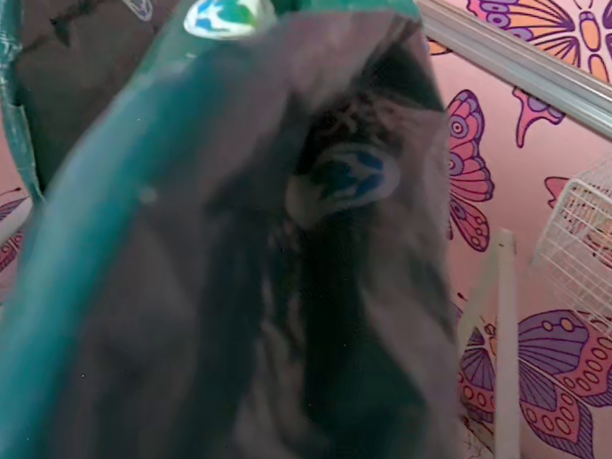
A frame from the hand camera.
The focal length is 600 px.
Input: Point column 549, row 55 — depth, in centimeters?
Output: 54.7cm.
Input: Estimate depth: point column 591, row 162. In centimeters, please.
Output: 56.8cm.
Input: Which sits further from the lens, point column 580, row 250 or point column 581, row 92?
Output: Point column 580, row 250.
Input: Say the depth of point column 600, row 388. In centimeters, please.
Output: 63.6cm.
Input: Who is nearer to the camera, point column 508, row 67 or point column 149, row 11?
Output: Point column 149, row 11.
